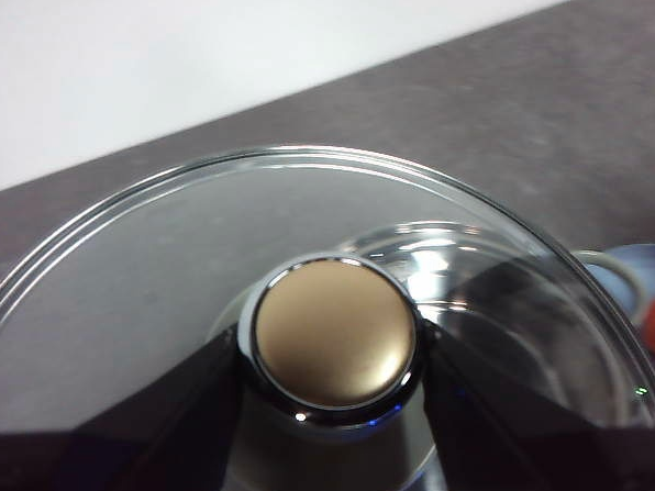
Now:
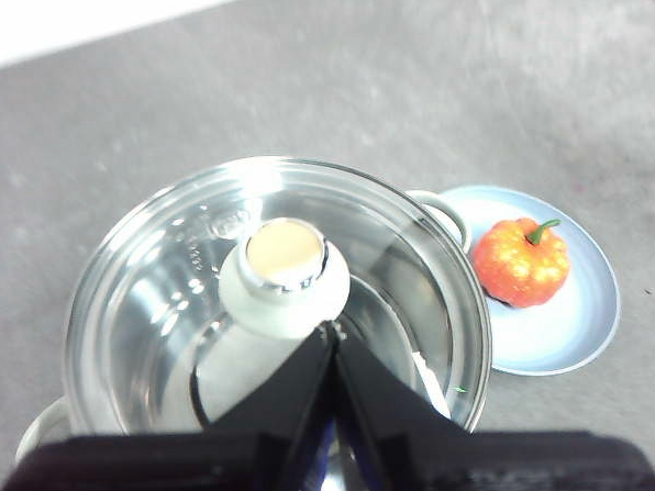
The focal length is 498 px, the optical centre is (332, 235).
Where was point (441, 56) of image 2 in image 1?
[617, 104]
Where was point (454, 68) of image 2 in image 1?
[631, 117]
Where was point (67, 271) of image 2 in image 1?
hidden
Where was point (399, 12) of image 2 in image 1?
[571, 60]
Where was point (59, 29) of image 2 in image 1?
[258, 89]
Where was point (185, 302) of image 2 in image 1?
hidden
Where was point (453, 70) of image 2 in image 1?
[630, 119]
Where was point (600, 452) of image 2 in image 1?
on the gripper
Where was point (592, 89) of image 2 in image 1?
out of view
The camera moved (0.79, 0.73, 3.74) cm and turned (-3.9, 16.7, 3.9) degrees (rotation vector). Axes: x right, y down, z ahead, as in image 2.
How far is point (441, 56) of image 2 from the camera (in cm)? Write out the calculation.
Same point in image 1: (617, 104)
Lens distortion: small
With the camera's turn undone = (617, 104) rotated by (3.9, -16.7, -3.9) degrees = (442, 70)
Shift in y = 70 − 56 = 14 px
Pixels from centre = 70 − 235 = -165 px
Depth = (focal length × move down − pixels from centre × move ahead) / shift = (498 × 0.73 − (-165) × 3.74) / 14 = (363.54 − (-617.1)) / 14 = 980.64 / 14 = 70.0 cm
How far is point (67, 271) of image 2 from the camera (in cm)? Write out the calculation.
Same point in image 1: hidden, so can't triangulate
Estimated depth ≈ 45.7 cm
